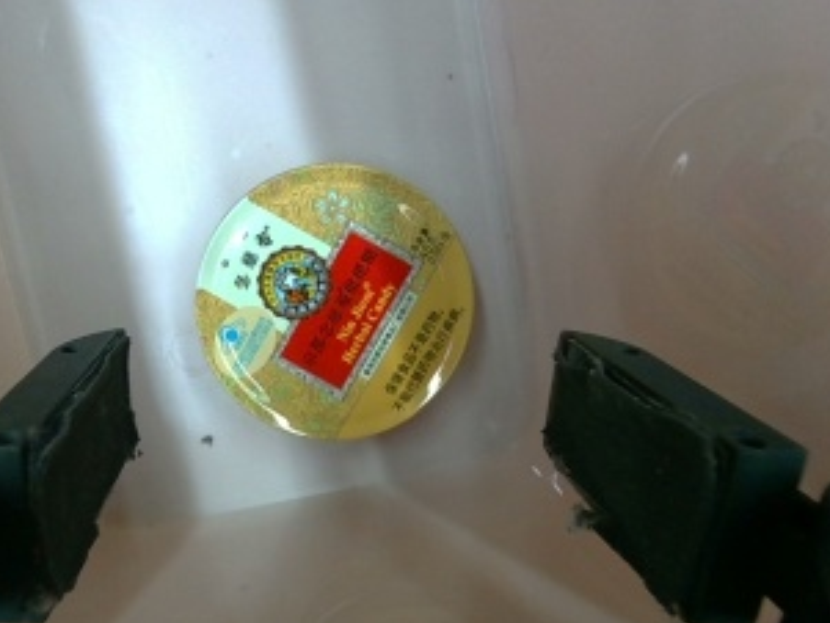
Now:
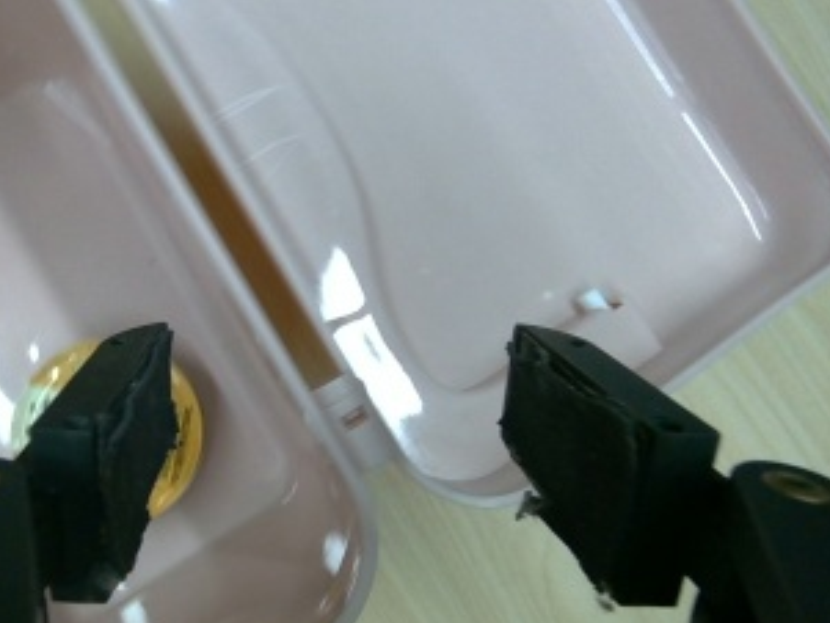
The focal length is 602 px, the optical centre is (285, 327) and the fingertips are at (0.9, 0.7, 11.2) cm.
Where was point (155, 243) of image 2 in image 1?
[464, 52]
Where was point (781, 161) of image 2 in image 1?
out of view
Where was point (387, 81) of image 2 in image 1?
out of view
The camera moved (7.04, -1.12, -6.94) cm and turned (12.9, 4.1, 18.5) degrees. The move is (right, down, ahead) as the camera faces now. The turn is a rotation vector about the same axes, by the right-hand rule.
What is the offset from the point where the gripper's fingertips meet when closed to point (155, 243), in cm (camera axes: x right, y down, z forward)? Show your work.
Same point in image 1: (464, 52)
Lens distortion: small
Without the rotation = (464, 52) rotated by (-12.9, -4.1, -18.5) degrees = (340, 172)
Disparity in x = 340 - 155 = 185 px
Pixels from centre = 340 - 285 = 55 px
Depth = (focal length * move right - pixels from centre * move ahead) / disparity = (602 * 7.04 - 55 * (-6.94)) / 185 = (4238.08 - (-381.7)) / 185 = 4619.78 / 185 = 25.0 cm
Right of the camera = (x - centre x) * depth / focal length = (155 - 285) * 25.0 / 602 = -5.4 cm
Down from the camera = (y - centre y) * depth / focal length = (243 - 327) * 25.0 / 602 = -3.5 cm
Offset = (right, down, depth) - fingertips = (-5.4, -3.5, 25.0) - (0.9, 0.7, 11.2) = (-6.3, -4.2, 13.8) cm
If I closed now, would that point be between the fingertips? no
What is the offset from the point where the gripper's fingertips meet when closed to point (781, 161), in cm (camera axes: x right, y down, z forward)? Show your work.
Same point in image 1: out of view, so can't triangulate
Depth ≈ 17.4 cm
Right of the camera ≈ 14.5 cm
Down from the camera ≈ -4.9 cm
Offset = (right, down, depth) - fingertips = (14.5, -4.9, 17.4) - (0.9, 0.7, 11.2) = (13.6, -5.6, 6.2) cm
If I closed now, would that point be between the fingertips? no
